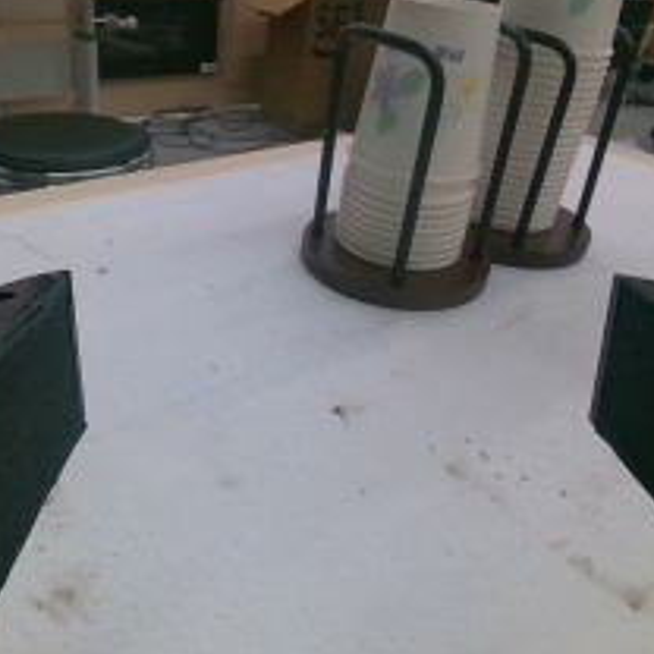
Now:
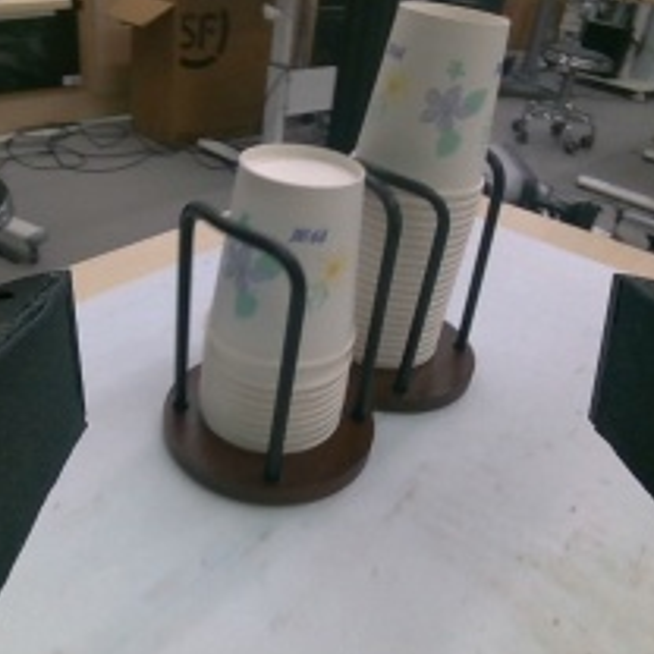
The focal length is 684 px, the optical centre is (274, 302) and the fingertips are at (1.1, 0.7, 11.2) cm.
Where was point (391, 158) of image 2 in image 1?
[526, 17]
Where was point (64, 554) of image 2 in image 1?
[217, 314]
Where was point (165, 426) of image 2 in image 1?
[302, 247]
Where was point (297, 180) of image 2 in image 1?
[442, 5]
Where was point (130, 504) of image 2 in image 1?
[271, 292]
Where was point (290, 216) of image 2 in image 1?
[434, 34]
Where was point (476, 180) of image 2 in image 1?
[606, 44]
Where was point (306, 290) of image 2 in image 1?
[441, 104]
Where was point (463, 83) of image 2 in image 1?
out of view
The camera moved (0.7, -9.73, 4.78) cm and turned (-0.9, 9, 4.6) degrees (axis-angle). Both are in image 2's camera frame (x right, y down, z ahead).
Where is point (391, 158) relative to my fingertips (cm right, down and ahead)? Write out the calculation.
Match in image 1: (526, 17)
Lens distortion: small
Corrected for the turn = (526, 17) rotated by (0.9, -9, -4.6) degrees = (388, 2)
Disparity in y = 2 - 158 = -156 px
Pixels from centre = 2 - 302 = -300 px
Depth = (focal length * move down - pixels from centre * move ahead) / disparity = (684 * (-9.73) - (-300) * 4.78) / (-156) = (-6655.32 - (-1434)) / (-156) = -5221.32 / (-156) = 33.5 cm
Right of the camera = (x - centre x) * depth / focal length = (391 - 274) * 33.5 / 684 = 5.7 cm
Down from the camera = (y - centre y) * depth / focal length = (158 - 302) * 33.5 / 684 = -7.1 cm
Offset = (right, down, depth) - fingertips = (5.7, -7.1, 33.5) - (1.1, 0.7, 11.2) = (4.6, -7.8, 22.3) cm
Would closing now pinch that exact spot? no
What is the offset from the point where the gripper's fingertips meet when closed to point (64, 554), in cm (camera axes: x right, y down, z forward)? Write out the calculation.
Match in image 1: (217, 314)
Lens distortion: small
Corrected for the turn = (217, 314) rotated by (0.9, -9, -4.6) degrees = (107, 312)
Disparity in y = 312 - 554 = -242 px
Pixels from centre = 312 - 302 = 10 px
Depth = (focal length * move down - pixels from centre * move ahead) / disparity = (684 * (-9.73) - 10 * 4.78) / (-242) = (-6655.32 - 47.8) / (-242) = -6703.12 / (-242) = 27.7 cm
Right of the camera = (x - centre x) * depth / focal length = (64 - 274) * 27.7 / 684 = -8.5 cm
Down from the camera = (y - centre y) * depth / focal length = (554 - 302) * 27.7 / 684 = 10.2 cm
Offset = (right, down, depth) - fingertips = (-8.5, 10.2, 27.7) - (1.1, 0.7, 11.2) = (-9.6, 9.5, 16.5) cm
Would closing now pinch that exact spot? no
